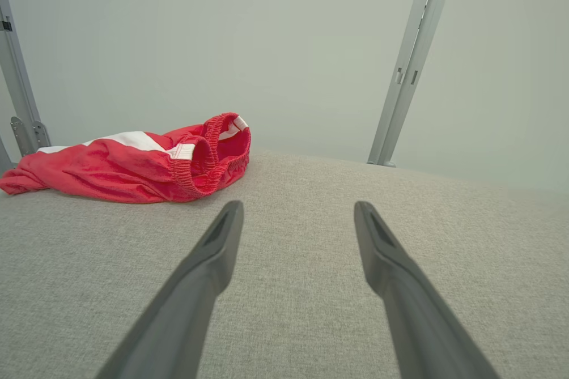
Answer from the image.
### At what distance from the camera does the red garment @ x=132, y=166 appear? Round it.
30 centimeters.

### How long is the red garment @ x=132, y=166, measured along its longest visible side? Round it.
28 centimeters.

